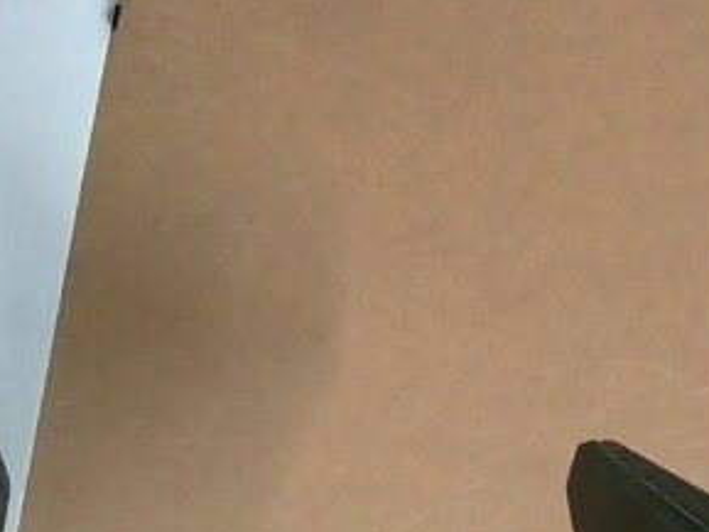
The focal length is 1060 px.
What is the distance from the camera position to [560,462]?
232 mm

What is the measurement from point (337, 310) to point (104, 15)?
6.6 centimetres

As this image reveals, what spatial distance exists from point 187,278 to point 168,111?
0.028 meters

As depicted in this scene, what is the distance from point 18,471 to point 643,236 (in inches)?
5.67

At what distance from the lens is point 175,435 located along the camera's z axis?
0.179 m

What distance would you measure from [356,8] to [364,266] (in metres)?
0.046

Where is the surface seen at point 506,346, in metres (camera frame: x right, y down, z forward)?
(0.031, 0.017, 0.218)

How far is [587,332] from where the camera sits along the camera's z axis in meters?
0.231

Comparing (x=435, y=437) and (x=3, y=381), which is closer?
(x=3, y=381)

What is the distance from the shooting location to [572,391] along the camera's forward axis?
231 millimetres

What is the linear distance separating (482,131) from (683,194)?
0.199 feet

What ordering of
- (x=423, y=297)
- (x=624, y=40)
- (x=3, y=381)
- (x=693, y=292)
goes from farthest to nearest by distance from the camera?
(x=693, y=292) → (x=624, y=40) → (x=423, y=297) → (x=3, y=381)

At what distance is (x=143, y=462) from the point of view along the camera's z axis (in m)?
0.176

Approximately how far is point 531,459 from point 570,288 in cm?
3.8

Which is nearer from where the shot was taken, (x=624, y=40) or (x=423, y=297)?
(x=423, y=297)

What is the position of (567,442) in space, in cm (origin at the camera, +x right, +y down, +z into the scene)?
(4.6, 3.9, 23.2)

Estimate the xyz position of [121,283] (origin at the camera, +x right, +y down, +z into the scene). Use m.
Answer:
(-0.038, 0.003, 0.170)

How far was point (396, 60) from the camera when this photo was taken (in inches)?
7.70

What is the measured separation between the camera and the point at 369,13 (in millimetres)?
192

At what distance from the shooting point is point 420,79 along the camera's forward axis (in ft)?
0.653

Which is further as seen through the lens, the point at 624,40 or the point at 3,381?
the point at 624,40

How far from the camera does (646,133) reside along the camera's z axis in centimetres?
23.3

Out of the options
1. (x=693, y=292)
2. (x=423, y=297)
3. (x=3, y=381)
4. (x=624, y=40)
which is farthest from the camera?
(x=693, y=292)
